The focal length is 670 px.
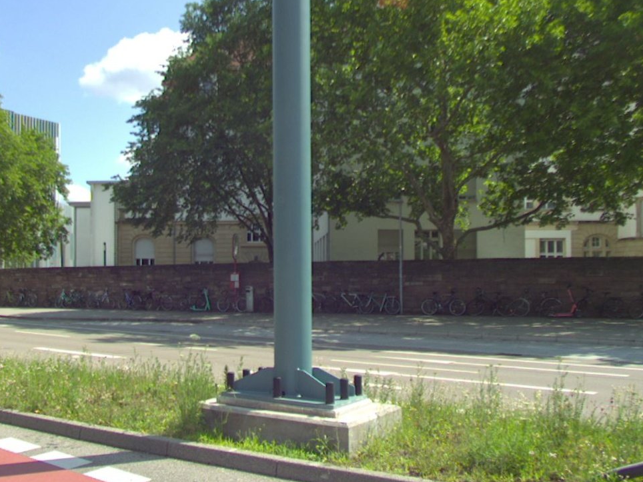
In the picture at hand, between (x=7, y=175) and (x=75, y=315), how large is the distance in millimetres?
14251

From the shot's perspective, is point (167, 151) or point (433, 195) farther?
point (433, 195)

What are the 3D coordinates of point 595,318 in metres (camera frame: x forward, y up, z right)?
(26.35, -2.80, 9.83)

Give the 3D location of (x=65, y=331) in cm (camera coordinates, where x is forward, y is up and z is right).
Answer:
(2249, -313, -907)

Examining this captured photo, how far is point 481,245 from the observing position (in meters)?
38.5

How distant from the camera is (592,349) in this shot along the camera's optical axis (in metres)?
18.0

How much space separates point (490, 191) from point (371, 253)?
721 centimetres

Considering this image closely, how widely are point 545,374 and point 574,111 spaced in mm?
10540

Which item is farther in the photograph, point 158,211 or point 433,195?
point 433,195

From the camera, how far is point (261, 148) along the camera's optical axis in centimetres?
2640

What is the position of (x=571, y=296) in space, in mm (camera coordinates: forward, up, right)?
(25616, -1950, 8781)

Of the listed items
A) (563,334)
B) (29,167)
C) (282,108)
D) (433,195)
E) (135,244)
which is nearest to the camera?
(282,108)

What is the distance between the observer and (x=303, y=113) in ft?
18.6

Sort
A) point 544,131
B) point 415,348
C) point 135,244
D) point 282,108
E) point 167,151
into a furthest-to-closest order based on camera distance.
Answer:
point 135,244 > point 167,151 > point 544,131 > point 415,348 > point 282,108

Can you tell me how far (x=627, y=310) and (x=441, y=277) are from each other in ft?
21.2

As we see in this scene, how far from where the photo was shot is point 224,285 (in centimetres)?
3127

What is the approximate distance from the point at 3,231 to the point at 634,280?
135ft

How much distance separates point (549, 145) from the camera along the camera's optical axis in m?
21.7

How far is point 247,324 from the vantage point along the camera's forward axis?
2493cm

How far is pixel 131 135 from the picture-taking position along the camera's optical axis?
30.6m

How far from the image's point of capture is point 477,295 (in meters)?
27.4

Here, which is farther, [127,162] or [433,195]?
[433,195]

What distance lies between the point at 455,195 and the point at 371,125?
11419mm
